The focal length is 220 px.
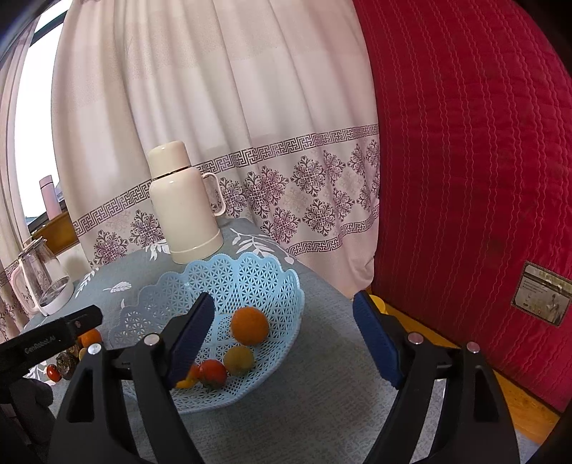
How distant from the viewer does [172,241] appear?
0.41 metres

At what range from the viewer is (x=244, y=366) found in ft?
0.54

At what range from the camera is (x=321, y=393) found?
0.436ft

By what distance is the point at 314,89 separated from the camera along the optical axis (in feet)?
2.27

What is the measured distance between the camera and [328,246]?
2.849 feet

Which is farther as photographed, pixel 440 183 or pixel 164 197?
pixel 440 183

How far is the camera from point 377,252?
1.08 meters

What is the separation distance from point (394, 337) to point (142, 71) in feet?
2.73

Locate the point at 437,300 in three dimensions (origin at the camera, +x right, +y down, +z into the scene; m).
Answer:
(0.680, 0.290, 0.777)

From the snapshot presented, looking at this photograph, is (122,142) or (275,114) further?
(275,114)

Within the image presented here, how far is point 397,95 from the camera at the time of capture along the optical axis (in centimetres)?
73.1

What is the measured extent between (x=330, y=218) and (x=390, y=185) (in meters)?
0.38

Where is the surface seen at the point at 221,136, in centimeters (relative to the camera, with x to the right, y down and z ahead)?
(-19.6, -31.1, 62.0)

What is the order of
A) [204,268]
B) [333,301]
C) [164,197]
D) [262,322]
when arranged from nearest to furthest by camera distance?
1. [262,322]
2. [333,301]
3. [204,268]
4. [164,197]

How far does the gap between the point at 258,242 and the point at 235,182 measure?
341mm

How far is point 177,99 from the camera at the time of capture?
1.708 ft

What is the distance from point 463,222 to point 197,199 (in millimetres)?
860
